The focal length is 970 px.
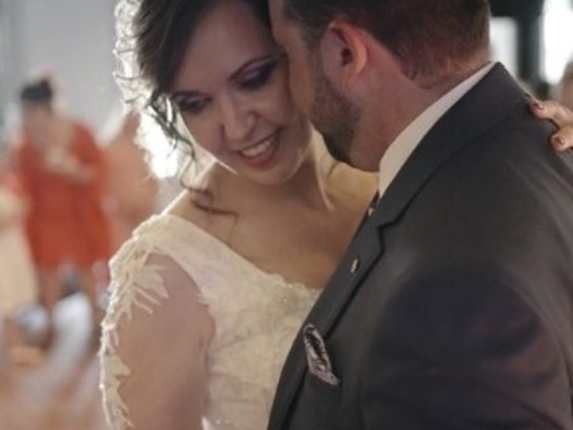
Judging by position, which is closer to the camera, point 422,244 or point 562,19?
point 422,244

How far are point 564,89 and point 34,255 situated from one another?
2.29 metres

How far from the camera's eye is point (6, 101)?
605 cm

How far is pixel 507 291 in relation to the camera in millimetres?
660

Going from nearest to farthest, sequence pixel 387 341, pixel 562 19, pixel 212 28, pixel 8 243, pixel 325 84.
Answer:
pixel 387 341
pixel 325 84
pixel 212 28
pixel 8 243
pixel 562 19

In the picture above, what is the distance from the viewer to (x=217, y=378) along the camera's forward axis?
1.11 meters

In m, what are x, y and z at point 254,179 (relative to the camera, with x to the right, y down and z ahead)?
(-0.04, -0.04, 1.10)

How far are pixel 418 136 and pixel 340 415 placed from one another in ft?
0.78

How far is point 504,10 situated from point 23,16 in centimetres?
327

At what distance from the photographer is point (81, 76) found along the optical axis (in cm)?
639

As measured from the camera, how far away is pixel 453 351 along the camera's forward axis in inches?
25.8

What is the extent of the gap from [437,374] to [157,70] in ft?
1.69

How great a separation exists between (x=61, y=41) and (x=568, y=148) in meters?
5.83

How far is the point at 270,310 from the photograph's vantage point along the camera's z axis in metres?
1.12

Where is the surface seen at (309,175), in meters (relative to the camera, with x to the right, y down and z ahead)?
(0.03, -0.05, 1.21)

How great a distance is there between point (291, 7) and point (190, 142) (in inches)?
13.8

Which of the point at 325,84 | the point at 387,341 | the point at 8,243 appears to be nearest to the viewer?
the point at 387,341

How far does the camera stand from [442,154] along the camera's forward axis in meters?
0.78

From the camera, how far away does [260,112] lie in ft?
3.38

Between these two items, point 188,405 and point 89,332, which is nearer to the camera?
point 188,405

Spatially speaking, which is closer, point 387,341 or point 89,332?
point 387,341

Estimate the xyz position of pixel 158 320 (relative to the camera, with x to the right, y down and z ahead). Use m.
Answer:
(-0.14, 0.11, 1.05)

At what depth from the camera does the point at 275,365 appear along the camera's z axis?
1103mm
